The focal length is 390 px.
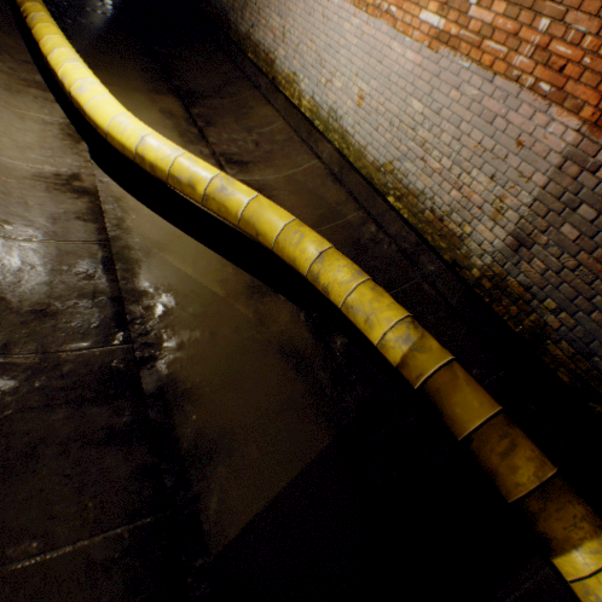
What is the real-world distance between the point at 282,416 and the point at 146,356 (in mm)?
1185

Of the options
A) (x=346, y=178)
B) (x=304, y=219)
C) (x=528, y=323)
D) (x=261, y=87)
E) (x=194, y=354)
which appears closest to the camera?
(x=194, y=354)

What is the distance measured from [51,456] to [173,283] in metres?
1.83

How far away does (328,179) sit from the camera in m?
5.34

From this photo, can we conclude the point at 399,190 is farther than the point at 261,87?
No

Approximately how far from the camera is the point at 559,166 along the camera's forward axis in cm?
308

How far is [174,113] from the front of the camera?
6418mm

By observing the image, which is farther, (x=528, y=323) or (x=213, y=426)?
(x=528, y=323)

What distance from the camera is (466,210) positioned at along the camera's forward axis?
387cm

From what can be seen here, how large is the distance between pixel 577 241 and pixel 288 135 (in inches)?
173

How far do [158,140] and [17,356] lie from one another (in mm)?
2604

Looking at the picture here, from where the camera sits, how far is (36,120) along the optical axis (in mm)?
4715

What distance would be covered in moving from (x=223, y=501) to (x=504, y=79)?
13.3 ft

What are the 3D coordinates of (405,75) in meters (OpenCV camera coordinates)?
(1.17, -2.54, 4.28)

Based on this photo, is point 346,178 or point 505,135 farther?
point 346,178

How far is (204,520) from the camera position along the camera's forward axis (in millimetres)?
2440

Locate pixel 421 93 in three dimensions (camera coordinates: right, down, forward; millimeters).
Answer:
(1303, -2252, 4134)

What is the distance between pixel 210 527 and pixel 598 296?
324cm

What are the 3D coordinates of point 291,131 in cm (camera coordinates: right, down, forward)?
(-15, -272, 611)

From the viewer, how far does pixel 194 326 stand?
3.45 metres

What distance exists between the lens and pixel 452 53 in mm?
3738

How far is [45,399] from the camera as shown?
2479 millimetres

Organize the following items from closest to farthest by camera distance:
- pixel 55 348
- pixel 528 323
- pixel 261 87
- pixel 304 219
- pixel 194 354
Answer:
pixel 55 348, pixel 194 354, pixel 528 323, pixel 304 219, pixel 261 87
